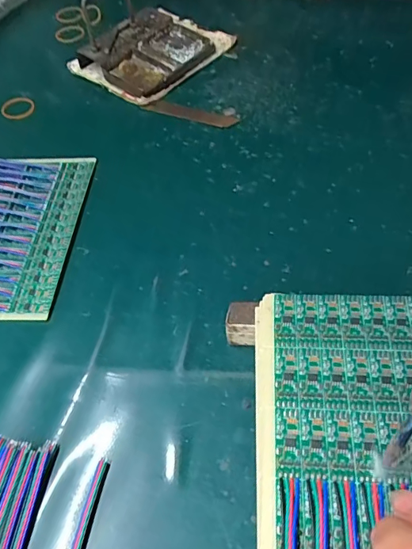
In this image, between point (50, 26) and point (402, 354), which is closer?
point (402, 354)

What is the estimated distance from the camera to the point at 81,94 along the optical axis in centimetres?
47.1

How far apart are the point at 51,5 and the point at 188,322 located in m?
0.522

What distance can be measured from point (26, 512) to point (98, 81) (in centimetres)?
41.0

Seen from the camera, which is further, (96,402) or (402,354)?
(96,402)

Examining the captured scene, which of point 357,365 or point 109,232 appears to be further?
point 109,232

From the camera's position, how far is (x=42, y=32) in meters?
0.562

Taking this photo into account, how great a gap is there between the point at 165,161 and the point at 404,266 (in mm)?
218

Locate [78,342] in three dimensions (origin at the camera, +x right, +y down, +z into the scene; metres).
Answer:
(-0.086, 0.046, 0.298)

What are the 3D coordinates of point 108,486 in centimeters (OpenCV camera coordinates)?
(-5.4, 11.7, 24.4)

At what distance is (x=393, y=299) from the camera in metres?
0.242

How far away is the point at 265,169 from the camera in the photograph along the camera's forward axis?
385 mm

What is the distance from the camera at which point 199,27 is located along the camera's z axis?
529 millimetres

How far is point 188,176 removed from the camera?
0.387m

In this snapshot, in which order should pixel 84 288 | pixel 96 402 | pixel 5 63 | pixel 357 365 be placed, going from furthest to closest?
1. pixel 5 63
2. pixel 84 288
3. pixel 96 402
4. pixel 357 365

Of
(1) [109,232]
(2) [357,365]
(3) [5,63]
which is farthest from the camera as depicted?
(3) [5,63]

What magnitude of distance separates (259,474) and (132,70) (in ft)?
1.371

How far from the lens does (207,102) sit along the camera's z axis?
1.468 ft

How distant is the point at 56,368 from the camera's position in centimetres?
28.7

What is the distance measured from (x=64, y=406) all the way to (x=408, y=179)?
12.40 inches

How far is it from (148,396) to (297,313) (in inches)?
4.11

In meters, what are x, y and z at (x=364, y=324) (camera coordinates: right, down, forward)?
(0.085, 0.027, 0.236)

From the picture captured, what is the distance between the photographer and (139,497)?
0.239m
